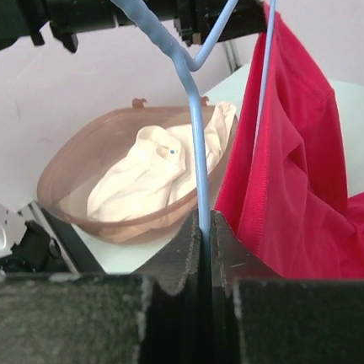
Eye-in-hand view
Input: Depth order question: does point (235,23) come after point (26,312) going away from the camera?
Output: yes
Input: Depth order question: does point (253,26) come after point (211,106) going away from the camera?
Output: no
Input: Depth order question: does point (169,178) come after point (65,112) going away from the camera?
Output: no
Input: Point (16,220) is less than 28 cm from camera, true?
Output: no
